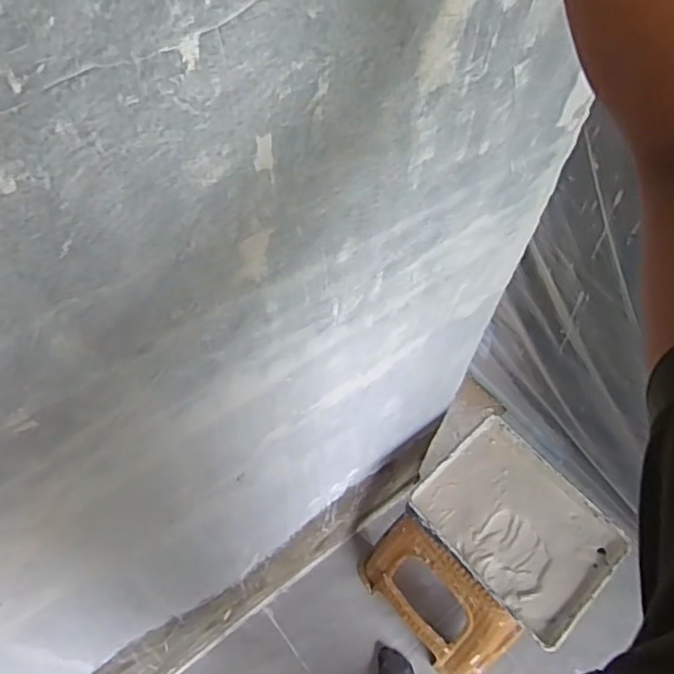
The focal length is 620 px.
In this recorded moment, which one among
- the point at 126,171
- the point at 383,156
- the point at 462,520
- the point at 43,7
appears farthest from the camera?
the point at 462,520

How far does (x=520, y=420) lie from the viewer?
1756 mm

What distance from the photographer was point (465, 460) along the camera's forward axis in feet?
3.966

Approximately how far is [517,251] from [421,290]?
19.3 centimetres

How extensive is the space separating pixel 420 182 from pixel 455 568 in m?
0.806

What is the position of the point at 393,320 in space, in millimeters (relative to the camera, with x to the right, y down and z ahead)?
(70, -20, 766)

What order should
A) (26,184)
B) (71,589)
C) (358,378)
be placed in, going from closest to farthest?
(26,184)
(71,589)
(358,378)

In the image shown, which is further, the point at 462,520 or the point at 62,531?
the point at 462,520

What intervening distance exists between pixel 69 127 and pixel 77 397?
8.86 inches

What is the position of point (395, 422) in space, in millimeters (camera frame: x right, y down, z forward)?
(105, 154, 1105)

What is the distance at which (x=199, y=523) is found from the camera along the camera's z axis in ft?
2.745

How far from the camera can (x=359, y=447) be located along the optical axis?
108.4cm

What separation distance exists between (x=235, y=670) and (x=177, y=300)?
47.89 inches

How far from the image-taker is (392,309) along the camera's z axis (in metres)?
0.742

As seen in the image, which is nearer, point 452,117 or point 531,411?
point 452,117

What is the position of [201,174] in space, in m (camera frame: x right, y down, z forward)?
(-0.089, -0.107, 0.407)

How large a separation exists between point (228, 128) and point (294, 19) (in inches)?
2.99

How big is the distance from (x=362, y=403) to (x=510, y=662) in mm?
914

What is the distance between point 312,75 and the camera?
0.409 meters

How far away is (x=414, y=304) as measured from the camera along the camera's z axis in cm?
77.2

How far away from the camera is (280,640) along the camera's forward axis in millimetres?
1432

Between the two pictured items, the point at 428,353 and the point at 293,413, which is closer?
the point at 293,413

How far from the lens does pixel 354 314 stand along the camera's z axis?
0.682m
